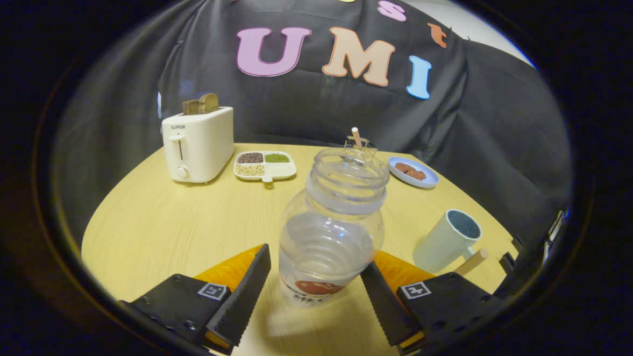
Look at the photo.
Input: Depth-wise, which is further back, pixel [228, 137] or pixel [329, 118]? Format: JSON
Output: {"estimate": "pixel [329, 118]"}
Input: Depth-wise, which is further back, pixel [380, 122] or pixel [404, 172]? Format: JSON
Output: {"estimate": "pixel [380, 122]"}
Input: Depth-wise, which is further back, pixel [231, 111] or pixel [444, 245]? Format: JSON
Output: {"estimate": "pixel [231, 111]"}
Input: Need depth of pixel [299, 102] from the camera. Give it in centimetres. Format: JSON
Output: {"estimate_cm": 67.0}
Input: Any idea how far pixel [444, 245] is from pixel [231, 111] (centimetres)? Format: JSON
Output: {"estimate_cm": 53.9}
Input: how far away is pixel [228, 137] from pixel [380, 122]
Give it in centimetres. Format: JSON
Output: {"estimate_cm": 69.3}
